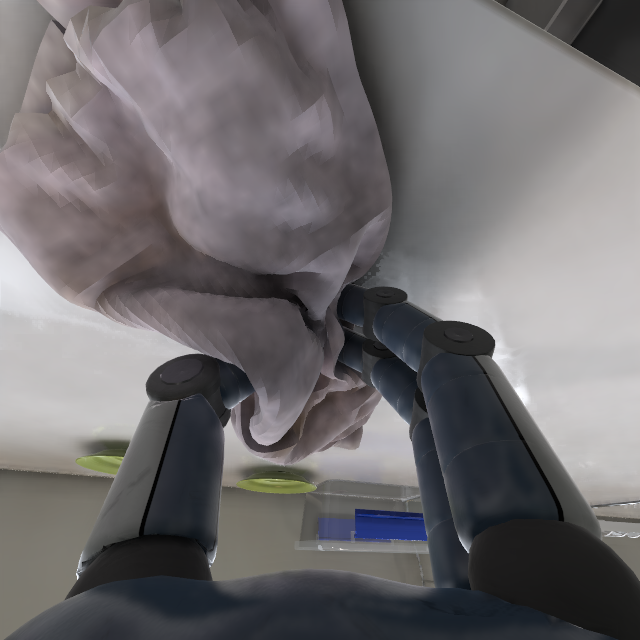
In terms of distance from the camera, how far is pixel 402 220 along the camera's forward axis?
10.3cm

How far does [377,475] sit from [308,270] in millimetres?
463

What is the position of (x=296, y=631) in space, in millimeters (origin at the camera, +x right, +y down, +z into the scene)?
(-2, 29, 26)

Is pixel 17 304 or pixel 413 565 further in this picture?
pixel 413 565

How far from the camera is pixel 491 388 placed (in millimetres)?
56

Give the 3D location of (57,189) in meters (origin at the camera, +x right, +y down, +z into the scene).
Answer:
(-0.071, -0.035, 0.075)

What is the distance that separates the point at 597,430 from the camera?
0.881 ft

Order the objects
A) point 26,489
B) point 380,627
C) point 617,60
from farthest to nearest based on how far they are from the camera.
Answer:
point 617,60
point 26,489
point 380,627

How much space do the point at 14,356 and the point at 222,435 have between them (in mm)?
211

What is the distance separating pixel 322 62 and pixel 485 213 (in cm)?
7.4

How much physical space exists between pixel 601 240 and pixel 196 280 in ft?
0.504

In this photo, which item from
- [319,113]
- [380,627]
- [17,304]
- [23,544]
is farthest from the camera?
[23,544]

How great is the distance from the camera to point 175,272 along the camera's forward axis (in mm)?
96

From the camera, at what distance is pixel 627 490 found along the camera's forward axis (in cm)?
50.0

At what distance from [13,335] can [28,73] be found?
0.528 ft

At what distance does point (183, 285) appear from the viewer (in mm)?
96

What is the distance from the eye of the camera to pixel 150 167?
0.080m

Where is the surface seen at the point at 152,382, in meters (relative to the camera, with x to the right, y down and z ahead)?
(-0.048, 0.018, 0.079)

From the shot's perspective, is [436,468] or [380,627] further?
[436,468]

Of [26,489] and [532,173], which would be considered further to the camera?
[26,489]

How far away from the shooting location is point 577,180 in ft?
0.298

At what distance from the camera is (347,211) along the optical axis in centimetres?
7.9
